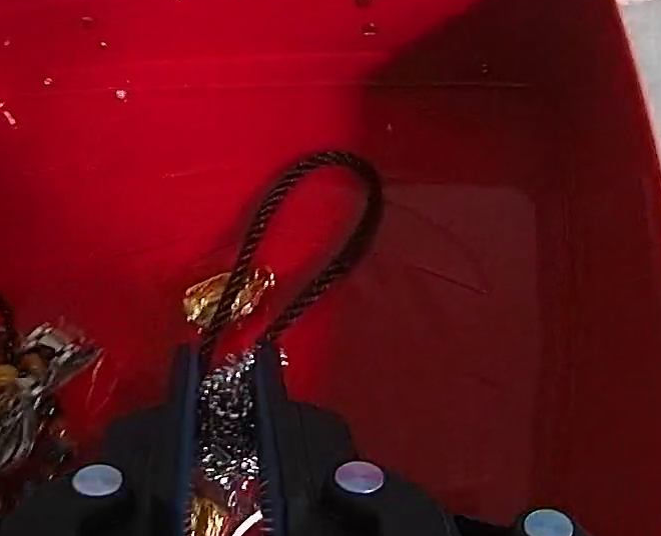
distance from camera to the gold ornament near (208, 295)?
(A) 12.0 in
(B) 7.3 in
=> B
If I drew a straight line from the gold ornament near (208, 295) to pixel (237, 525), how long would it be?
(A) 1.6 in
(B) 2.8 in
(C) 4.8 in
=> B
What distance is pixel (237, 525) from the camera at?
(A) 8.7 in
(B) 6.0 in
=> B
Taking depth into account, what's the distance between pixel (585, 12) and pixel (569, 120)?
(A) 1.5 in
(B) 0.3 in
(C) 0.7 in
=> A
